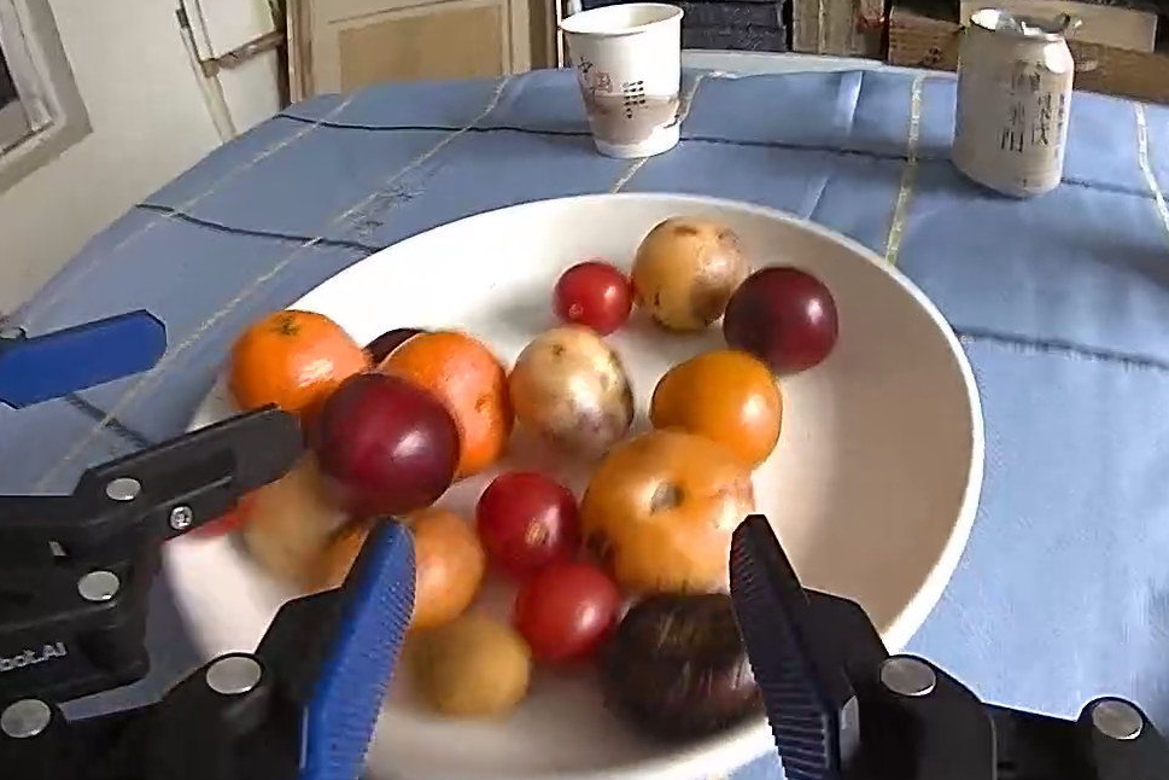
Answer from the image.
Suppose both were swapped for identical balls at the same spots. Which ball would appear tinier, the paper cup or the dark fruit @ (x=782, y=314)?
The paper cup.
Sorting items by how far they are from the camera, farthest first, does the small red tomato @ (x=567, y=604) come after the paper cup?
Yes.
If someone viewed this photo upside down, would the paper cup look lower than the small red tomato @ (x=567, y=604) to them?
Yes.
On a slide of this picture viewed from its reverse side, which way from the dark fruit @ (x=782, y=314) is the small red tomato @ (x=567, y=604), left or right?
Right.
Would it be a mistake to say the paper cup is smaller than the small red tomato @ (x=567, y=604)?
Yes.
